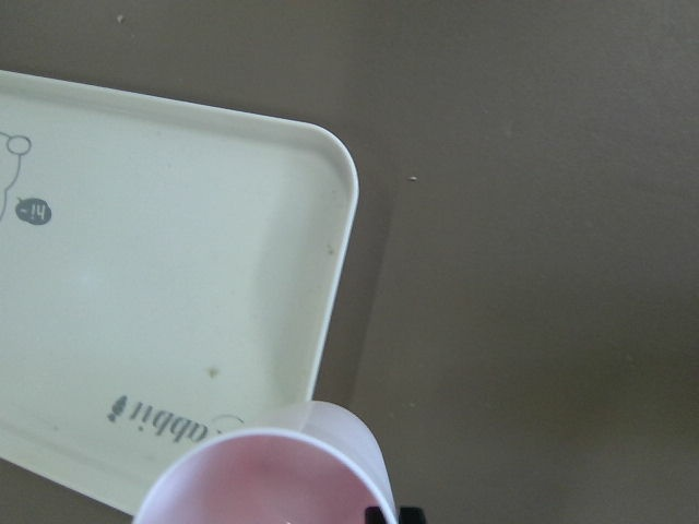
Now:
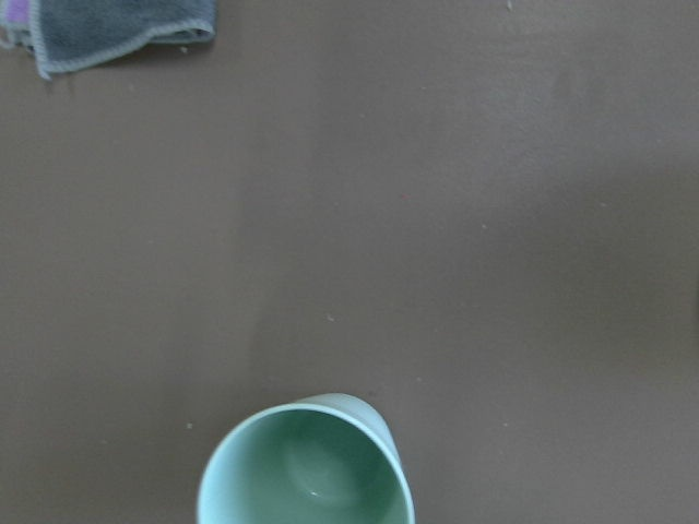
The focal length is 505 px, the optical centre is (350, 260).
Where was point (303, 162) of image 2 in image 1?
out of view
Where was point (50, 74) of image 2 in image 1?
out of view
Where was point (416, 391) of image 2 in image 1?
out of view
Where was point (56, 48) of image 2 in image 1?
out of view
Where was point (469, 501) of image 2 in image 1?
out of view
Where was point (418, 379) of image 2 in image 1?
out of view
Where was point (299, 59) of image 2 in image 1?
out of view
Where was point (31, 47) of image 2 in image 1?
out of view
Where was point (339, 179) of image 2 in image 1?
out of view
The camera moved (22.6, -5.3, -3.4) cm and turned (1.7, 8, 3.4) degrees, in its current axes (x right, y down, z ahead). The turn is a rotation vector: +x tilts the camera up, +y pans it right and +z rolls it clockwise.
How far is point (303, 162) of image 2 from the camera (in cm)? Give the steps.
In image 1: out of view, so can't triangulate
Depth ≈ 27.3 cm
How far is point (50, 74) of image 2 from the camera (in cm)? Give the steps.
In image 1: out of view, so can't triangulate
Depth ≈ 29.5 cm
